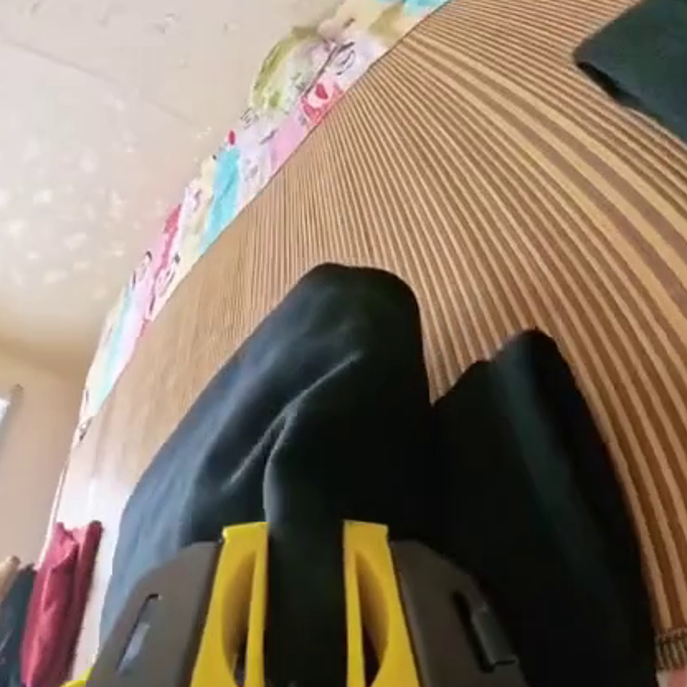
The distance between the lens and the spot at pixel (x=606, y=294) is 22 centimeters.
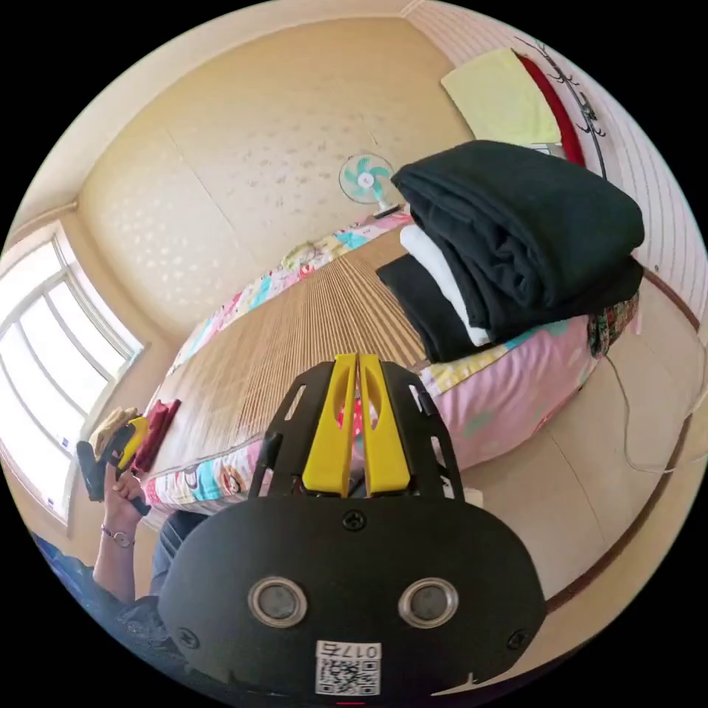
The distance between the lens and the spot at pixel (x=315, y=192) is 132 centimeters.
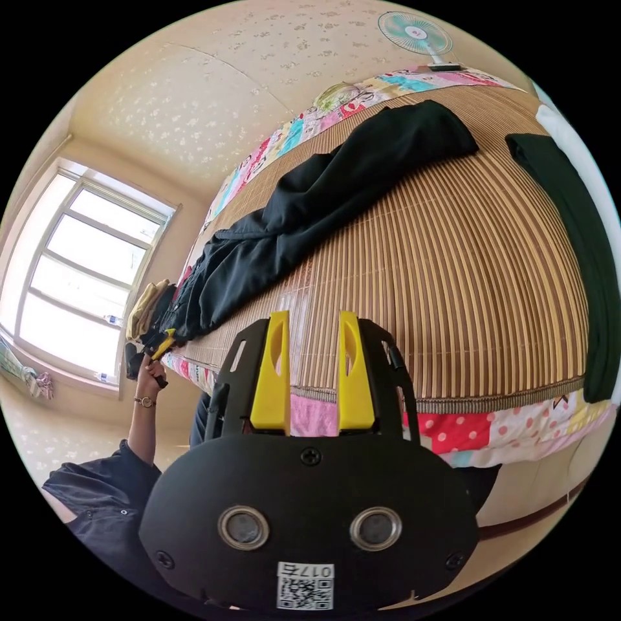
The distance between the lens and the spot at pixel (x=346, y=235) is 25 centimeters.
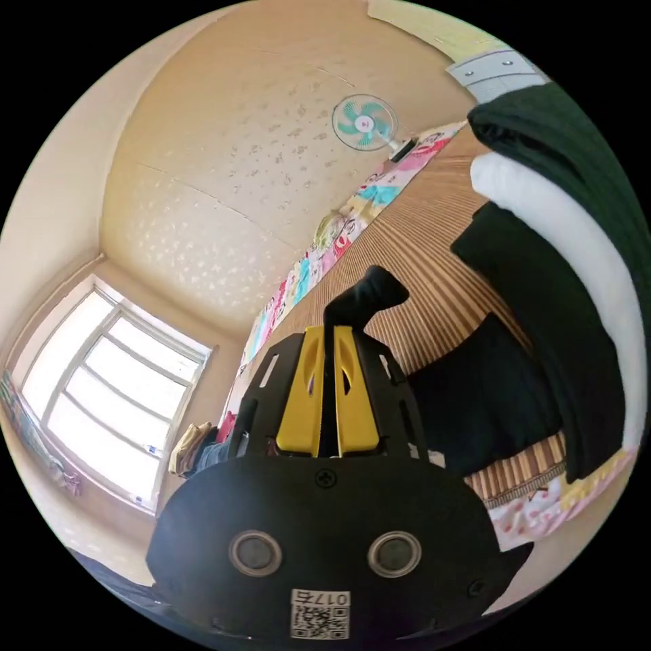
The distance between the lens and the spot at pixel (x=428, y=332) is 26 centimeters.
